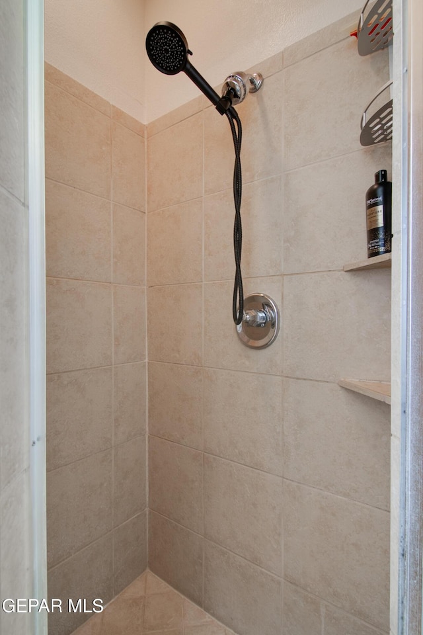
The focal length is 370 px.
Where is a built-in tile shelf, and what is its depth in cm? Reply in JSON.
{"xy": [369, 388], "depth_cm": 91.2}
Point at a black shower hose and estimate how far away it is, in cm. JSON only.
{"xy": [237, 219], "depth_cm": 110.5}
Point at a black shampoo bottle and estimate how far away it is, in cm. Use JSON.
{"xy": [379, 215], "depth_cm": 88.2}
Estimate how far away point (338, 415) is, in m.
1.03
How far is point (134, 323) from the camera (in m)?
1.44
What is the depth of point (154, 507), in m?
1.47
